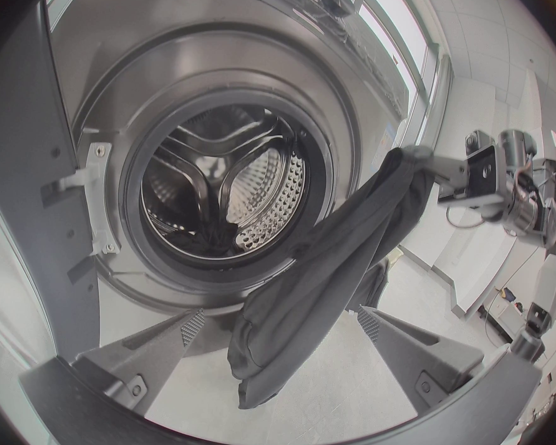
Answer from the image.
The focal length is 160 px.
Input: how far away is pixel <168, 252> from the camera in this shot
(in centimeters)
Output: Maybe 23.8cm.
Input: How far does the camera sit from pixel <180, 213> in centimeters?
Output: The camera is 45.4cm from pixel <180, 213>.
Input: For pixel <418, 262> and pixel <354, 333>, which is farther from the camera?
Output: Probably pixel <418, 262>.
Input: Tell me the distance between the camera and pixel <373, 92>. (in centimeters)
Output: Pixel <373, 92> sits about 20.4cm away.
Input: distance camera pixel <157, 105>
(in centimeters)
Output: Somewhere near 10.9cm.
Input: how far is it pixel <157, 105> to pixel <222, 114>
(in centimeters)
Output: Just about 31.7cm.
Input: How far is pixel <222, 114> from where the picture was taken in centimeters?
Output: It's about 36.9cm away.
